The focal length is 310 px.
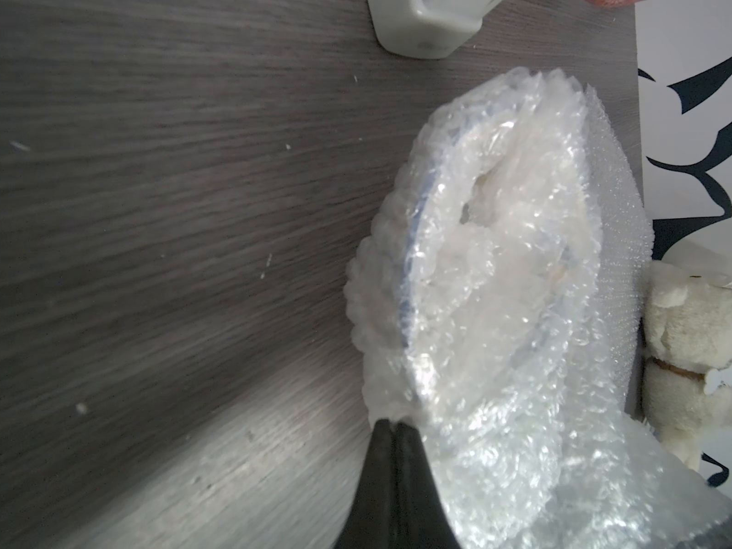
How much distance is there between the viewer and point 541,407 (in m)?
0.11

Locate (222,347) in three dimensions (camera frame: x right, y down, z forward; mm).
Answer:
(-46, 22, 104)

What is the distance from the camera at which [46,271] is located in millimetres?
80

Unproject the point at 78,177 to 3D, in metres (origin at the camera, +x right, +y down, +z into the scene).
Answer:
(-0.072, -0.023, 0.082)

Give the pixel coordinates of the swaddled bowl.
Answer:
(488, 266)

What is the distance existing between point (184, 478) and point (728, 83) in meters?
0.67

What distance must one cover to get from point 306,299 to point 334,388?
38 mm

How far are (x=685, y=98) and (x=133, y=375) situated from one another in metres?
0.66

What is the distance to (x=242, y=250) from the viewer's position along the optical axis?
0.347 ft

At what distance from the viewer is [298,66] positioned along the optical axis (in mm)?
113

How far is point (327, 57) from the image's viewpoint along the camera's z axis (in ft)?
0.39

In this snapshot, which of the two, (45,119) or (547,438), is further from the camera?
(547,438)

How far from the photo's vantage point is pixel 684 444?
0.39 meters

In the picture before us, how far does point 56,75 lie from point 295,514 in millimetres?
147

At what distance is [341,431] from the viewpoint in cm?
13.3

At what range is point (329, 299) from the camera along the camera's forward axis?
0.413 feet

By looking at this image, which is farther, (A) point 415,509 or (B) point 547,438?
(B) point 547,438
